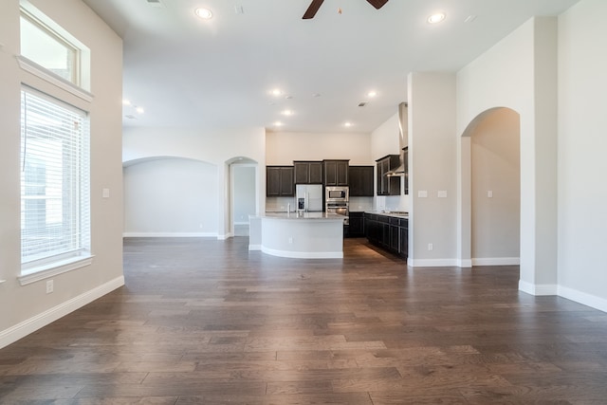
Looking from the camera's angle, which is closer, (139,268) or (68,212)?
(68,212)

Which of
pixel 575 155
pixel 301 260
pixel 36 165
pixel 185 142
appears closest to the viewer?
pixel 36 165

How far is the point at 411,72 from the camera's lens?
184 inches

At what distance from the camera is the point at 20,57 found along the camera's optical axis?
2.28 metres

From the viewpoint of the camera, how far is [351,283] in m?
3.80

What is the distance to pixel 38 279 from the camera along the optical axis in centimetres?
246

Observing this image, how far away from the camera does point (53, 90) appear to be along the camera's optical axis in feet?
8.70

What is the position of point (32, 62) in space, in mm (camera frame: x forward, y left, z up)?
(2402, 2446, 1268)

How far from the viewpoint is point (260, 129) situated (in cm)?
825

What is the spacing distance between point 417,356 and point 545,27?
4.10 meters

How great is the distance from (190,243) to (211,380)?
634 cm

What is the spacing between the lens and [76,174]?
9.87ft

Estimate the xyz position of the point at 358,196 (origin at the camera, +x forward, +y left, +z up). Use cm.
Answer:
(870, -178, 19)

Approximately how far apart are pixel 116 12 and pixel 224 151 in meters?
5.14

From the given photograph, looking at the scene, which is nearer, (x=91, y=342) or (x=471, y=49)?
(x=91, y=342)

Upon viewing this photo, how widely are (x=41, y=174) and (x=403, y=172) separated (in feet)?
19.0

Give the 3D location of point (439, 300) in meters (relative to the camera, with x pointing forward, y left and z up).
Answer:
(3.14, -1.61, -1.15)

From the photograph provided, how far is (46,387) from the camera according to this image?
5.47 feet

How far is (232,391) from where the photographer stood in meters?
1.62

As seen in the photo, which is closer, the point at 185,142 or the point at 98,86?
the point at 98,86

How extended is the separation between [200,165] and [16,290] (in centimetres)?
704

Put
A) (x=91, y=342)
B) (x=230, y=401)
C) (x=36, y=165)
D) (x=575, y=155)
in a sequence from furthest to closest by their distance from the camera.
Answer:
1. (x=575, y=155)
2. (x=36, y=165)
3. (x=91, y=342)
4. (x=230, y=401)

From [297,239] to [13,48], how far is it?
448 centimetres
